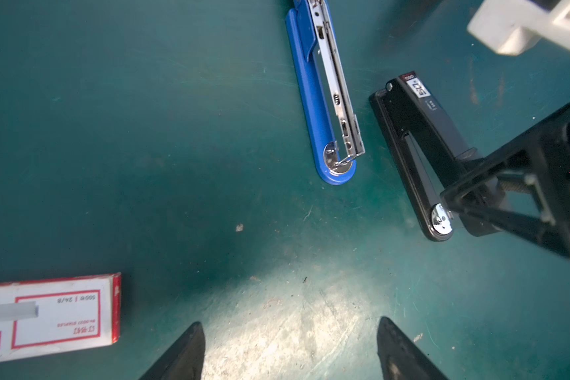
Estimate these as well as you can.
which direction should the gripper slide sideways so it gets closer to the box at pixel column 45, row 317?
left
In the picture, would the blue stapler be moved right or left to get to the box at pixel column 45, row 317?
left
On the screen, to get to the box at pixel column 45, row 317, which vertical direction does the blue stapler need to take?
down
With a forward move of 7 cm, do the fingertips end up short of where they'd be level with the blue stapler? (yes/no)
yes
